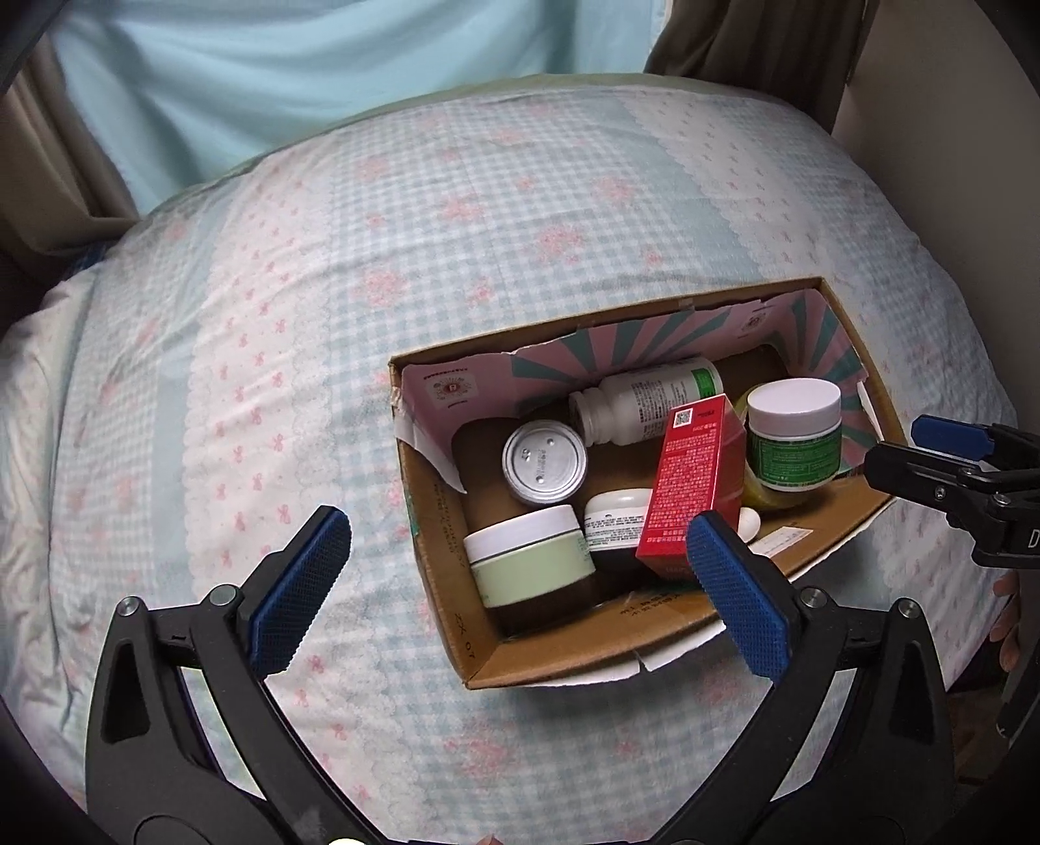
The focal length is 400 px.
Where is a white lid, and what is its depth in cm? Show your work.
Location: (546, 523)
Endpoints: (465, 550), (574, 514)
Span in pixels = sqrt((574 - 465)**2 + (550 - 514)**2) = 115 px
True span ~ 6.4 cm
Depth = focal length * true span / span in pixels = 400 * 6.4 / 115 = 22.3 cm
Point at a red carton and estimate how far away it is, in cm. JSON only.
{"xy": [702, 453], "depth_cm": 20.5}
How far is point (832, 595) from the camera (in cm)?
22.8
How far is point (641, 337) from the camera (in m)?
0.244
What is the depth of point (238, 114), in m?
0.530
